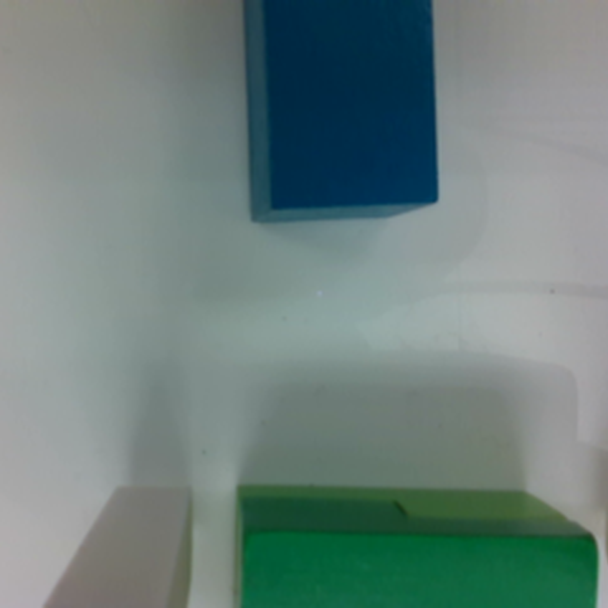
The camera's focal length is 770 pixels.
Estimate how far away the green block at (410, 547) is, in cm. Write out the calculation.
Actual size ≈ 5.8 cm
Edges: (239, 547), (594, 547)
Apparent size = 594 − 239 = 355 px
Distance = focal length × actual size / apparent size = 770 × 5.8 / 355 = 12.6 cm
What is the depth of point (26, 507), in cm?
15.7
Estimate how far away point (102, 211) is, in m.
0.16
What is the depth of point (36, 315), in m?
0.16
